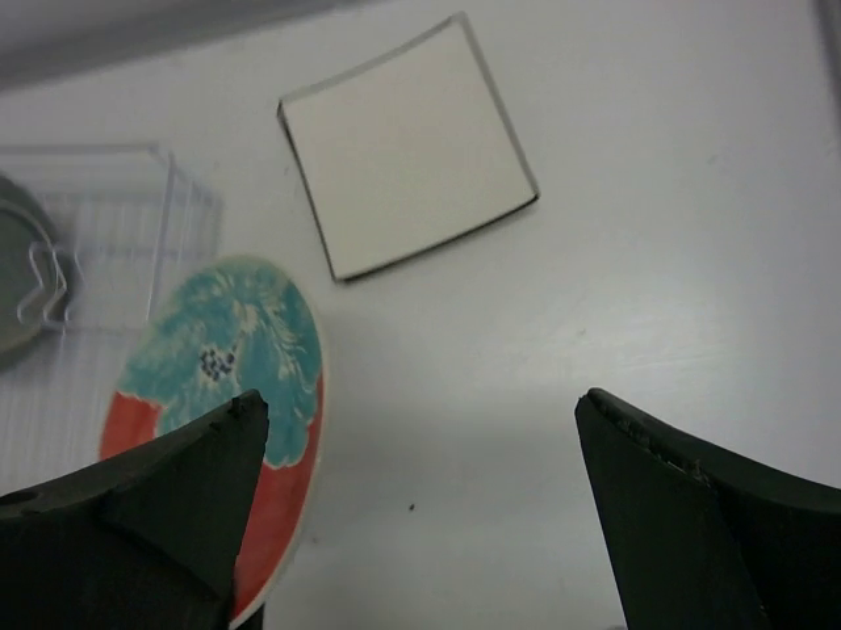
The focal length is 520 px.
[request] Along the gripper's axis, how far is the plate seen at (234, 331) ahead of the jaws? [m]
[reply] 0.113
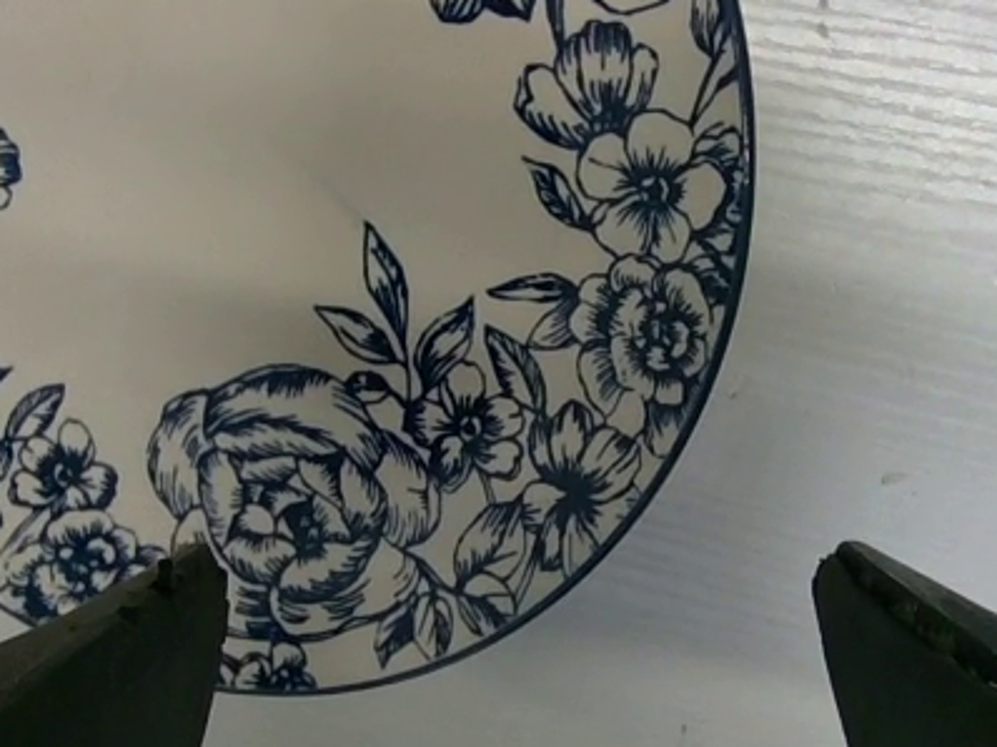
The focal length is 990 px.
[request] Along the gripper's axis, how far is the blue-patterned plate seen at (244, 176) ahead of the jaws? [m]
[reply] 0.086
